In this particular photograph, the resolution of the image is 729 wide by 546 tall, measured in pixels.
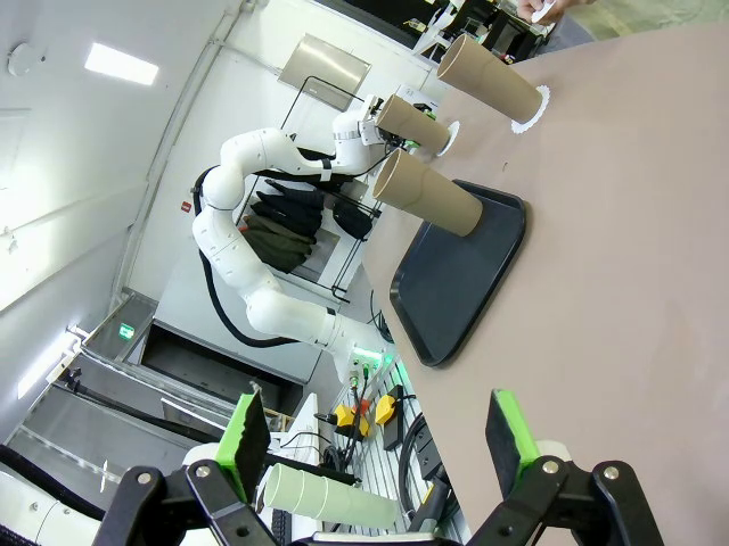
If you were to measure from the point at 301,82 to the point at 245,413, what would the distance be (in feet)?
14.262

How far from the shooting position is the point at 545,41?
2.504 meters

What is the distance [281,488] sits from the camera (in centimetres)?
65.8

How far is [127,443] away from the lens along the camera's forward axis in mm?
2770

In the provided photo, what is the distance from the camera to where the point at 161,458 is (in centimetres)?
284.5

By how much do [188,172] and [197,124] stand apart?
1.709 ft

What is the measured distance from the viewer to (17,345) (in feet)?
7.833

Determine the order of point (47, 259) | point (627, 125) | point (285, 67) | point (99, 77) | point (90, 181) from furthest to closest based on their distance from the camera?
point (285, 67), point (90, 181), point (47, 259), point (99, 77), point (627, 125)

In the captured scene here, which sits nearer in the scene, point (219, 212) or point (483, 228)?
point (483, 228)

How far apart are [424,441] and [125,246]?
4.260 metres

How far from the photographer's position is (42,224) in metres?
2.242

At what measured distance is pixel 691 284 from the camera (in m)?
0.244

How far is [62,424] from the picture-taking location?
2499 mm

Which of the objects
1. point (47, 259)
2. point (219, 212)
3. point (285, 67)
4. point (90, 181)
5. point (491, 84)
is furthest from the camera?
point (285, 67)

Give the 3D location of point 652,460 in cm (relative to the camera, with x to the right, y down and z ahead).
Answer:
(20.0, 12.1, 22.0)

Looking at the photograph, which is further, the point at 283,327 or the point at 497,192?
the point at 283,327

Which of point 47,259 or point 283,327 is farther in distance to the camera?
point 47,259

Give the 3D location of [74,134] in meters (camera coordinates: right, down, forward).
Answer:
(-2.011, -1.052, 2.210)

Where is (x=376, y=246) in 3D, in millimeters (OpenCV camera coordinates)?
(30, -109, 1114)

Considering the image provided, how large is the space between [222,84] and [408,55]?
77.79 inches

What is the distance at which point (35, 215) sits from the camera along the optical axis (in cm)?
213.4

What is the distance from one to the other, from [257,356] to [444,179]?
14.379 feet

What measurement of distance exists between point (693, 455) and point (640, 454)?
45mm
